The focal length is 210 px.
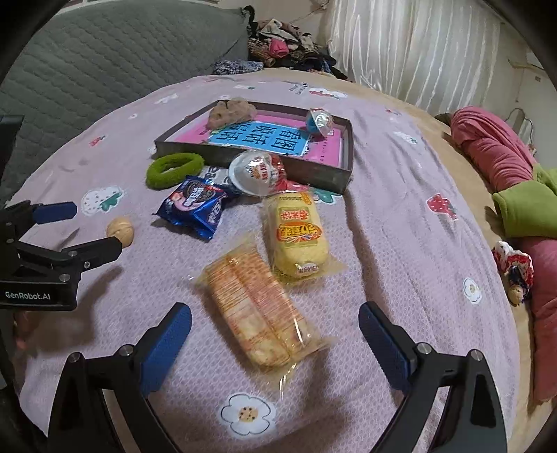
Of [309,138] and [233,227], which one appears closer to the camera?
[233,227]

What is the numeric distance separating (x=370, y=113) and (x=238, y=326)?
26.62 inches

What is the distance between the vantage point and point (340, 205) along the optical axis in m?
0.25

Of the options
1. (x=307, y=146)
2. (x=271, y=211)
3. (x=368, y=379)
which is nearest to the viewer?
(x=368, y=379)

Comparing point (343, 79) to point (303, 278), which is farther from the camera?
point (343, 79)

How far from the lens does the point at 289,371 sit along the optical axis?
12.3 cm

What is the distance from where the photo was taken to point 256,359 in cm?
10.9

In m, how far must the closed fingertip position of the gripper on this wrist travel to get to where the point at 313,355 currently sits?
0.05

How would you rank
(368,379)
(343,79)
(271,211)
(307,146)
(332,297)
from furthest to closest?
(343,79) → (307,146) → (271,211) → (332,297) → (368,379)

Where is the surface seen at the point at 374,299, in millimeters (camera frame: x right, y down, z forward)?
(81, 47, 160)

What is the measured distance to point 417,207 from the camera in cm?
25.3

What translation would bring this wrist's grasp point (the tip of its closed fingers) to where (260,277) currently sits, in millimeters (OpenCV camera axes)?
(-11, -16, 1)

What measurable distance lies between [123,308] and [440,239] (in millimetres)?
346

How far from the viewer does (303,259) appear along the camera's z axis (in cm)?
15.2

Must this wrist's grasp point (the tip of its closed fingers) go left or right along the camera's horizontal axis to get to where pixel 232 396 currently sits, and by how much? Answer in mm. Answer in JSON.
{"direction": "left", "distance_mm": 29}

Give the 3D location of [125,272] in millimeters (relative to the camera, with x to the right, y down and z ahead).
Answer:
(-134, 26, 154)

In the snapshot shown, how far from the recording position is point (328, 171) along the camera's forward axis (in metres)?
0.25

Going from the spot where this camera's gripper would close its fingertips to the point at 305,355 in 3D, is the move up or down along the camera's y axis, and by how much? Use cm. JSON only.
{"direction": "down", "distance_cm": 2.7}

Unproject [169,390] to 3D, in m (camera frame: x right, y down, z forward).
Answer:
(-0.071, 0.096, 0.102)

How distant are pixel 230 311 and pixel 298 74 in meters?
1.50

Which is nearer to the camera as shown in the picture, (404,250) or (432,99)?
(404,250)

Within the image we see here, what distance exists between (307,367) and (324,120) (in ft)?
1.22

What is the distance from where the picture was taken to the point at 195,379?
0.11 meters

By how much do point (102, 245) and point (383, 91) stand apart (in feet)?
8.96

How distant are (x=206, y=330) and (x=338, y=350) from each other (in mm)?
94

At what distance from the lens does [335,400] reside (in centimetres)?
11.2

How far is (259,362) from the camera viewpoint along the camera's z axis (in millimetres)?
108
